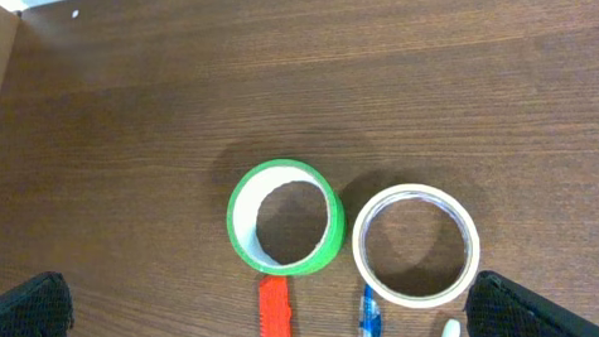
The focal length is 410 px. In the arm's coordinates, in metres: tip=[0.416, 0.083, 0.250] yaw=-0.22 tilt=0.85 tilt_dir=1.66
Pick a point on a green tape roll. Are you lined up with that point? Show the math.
Green tape roll: at (285, 218)
Going straight down, the gripper lands at: (374, 293)
Gap right in the picture ≈ -0.077 m
Gap up in the picture ≈ 0.064 m
Picture right, in the arm's axes = (cos(yaw), sin(yaw)) = (cos(-0.22), sin(-0.22)) = (0.976, -0.218)
Picture up, in the arm's axes = (-sin(yaw), cos(yaw)) = (0.218, 0.976)
Move = gap right · picture right + gap up · picture up = -0.077 · (0.976, -0.218) + 0.064 · (0.218, 0.976) = (-0.061, 0.079) m
Target = tip + move = (0.416, 0.083) + (-0.061, 0.079) = (0.355, 0.162) m
Length of the move = √((-0.061)² + 0.079²) = 0.100 m
Lined up (within 0.02 m)? 0.100 ≥ 0.02, so no
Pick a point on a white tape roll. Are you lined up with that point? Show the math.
White tape roll: at (415, 244)
Going straight down, the gripper lands at: (374, 293)
Gap right in the picture ≈ 0.033 m
Gap up in the picture ≈ 0.038 m
Picture right, in the arm's axes = (cos(yaw), sin(yaw)) = (cos(-0.22), sin(-0.22)) = (0.976, -0.218)
Picture up, in the arm's axes = (-sin(yaw), cos(yaw)) = (0.218, 0.976)
Move = gap right · picture right + gap up · picture up = 0.033 · (0.976, -0.218) + 0.038 · (0.218, 0.976) = (0.040, 0.030) m
Target = tip + move = (0.416, 0.083) + (0.040, 0.030) = (0.456, 0.113) m
Length of the move = √(0.040² + 0.030²) = 0.050 m
Lined up (within 0.02 m)? 0.050 ≥ 0.02, so no
